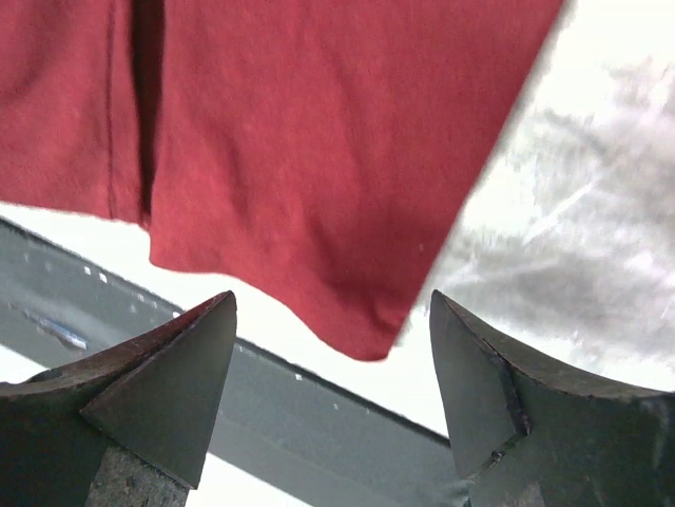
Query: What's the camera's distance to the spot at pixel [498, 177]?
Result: ~14.9 centimeters
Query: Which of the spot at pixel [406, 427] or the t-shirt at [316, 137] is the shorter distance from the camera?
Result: the t-shirt at [316, 137]
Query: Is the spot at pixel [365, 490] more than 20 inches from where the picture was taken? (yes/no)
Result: no
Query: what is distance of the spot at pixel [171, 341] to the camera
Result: ~9.7 centimeters
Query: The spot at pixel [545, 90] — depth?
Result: ~13.1 centimeters
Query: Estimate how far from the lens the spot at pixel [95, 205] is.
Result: ~20.4 centimeters
